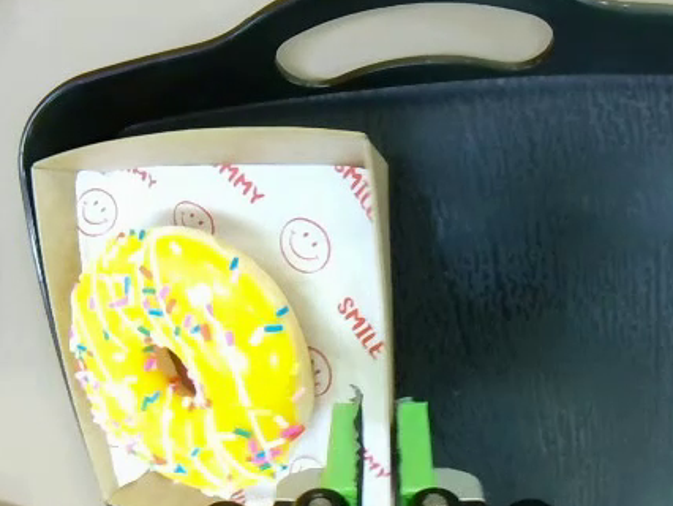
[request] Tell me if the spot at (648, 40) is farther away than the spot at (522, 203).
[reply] no
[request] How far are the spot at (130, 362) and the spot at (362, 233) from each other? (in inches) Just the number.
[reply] 3.4
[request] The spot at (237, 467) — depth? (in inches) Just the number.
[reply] 6.7
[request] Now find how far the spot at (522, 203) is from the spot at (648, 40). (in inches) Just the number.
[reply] 2.7
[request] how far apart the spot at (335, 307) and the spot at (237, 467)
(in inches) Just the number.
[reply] 2.4
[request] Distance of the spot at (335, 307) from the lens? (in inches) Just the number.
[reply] 6.5
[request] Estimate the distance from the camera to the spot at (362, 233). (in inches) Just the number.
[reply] 6.3
